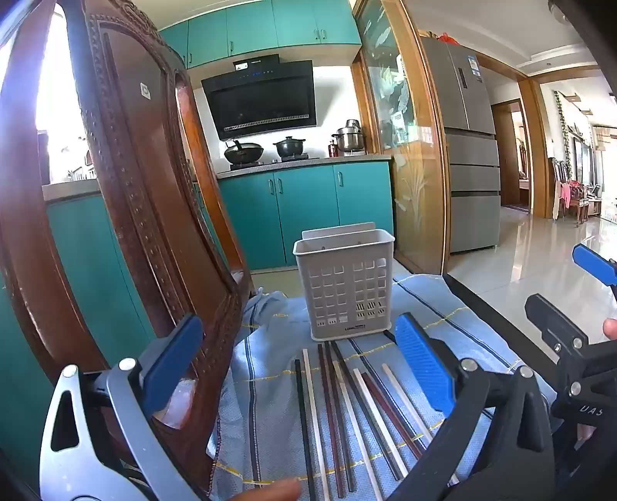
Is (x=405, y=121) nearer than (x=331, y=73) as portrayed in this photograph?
Yes

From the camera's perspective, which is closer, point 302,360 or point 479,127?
point 302,360

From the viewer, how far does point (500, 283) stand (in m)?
1.079

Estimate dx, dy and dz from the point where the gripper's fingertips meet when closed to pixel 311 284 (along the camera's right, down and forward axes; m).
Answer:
(0.018, 0.014, 0.197)

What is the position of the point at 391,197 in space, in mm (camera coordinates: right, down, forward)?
(686, -383, 1615)

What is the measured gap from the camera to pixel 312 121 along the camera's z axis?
6.043ft

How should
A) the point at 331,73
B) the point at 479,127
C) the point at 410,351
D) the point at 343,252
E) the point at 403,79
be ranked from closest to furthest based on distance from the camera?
the point at 410,351, the point at 343,252, the point at 403,79, the point at 479,127, the point at 331,73

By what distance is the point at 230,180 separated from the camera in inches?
61.45

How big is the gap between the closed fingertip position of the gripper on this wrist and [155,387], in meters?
0.086

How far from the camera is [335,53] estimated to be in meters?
1.498

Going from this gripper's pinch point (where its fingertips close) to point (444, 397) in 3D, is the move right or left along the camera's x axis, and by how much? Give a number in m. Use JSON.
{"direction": "right", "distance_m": 0.049}

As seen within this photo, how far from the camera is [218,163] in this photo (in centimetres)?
194.8

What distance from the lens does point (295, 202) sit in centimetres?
161.6

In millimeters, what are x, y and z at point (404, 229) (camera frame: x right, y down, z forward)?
(737, -140, 1525)

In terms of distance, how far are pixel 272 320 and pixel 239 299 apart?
0.087m

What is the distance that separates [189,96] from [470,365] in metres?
0.519

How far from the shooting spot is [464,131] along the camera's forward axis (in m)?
1.295

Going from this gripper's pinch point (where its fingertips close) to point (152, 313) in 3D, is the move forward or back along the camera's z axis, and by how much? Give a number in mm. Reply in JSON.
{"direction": "forward", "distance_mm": 42}

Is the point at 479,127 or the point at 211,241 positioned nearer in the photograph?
the point at 211,241

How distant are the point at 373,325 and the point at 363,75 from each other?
2.136 meters

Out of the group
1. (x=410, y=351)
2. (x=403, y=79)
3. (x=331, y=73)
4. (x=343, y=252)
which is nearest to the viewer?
(x=410, y=351)

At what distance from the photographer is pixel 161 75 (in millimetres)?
249

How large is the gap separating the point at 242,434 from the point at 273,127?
6.801 ft

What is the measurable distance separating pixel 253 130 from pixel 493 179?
2.082 metres

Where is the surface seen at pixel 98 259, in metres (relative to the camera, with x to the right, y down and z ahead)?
(-0.516, 0.026, 0.451)

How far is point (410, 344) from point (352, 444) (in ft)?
0.570

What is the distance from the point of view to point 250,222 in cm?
164.7
